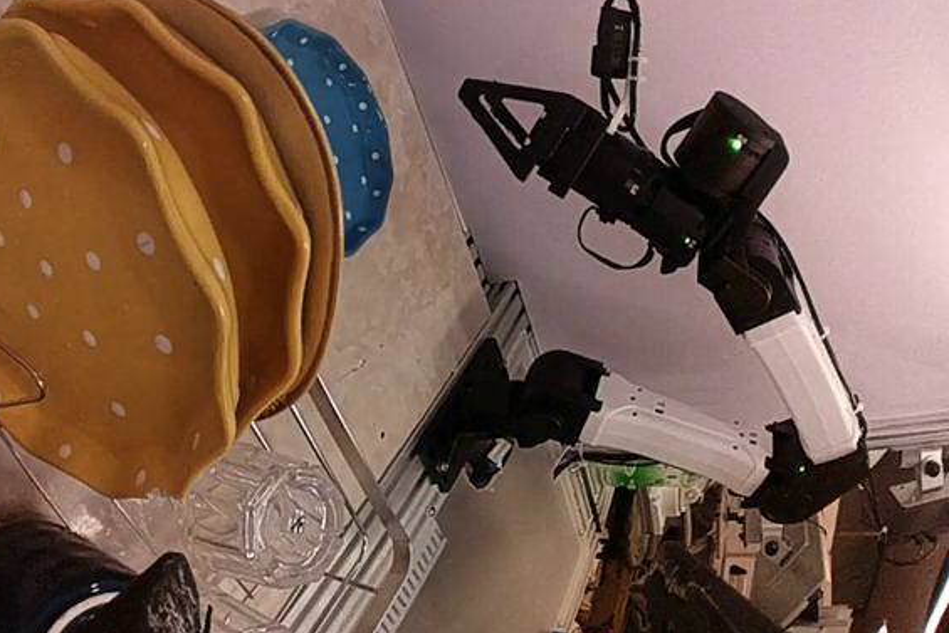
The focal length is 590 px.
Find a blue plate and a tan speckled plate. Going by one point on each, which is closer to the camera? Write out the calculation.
Blue plate: pixel (335, 83), depth ≈ 49.7 cm
Tan speckled plate: pixel (212, 27), depth ≈ 16.6 cm
Compare the depths: 16.6 < 49.7
Closer to the camera: tan speckled plate
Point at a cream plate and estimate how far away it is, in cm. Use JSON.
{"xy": [17, 145], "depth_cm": 16.4}
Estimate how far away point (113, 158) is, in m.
0.15
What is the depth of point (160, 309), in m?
0.17
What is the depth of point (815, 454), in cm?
43.9
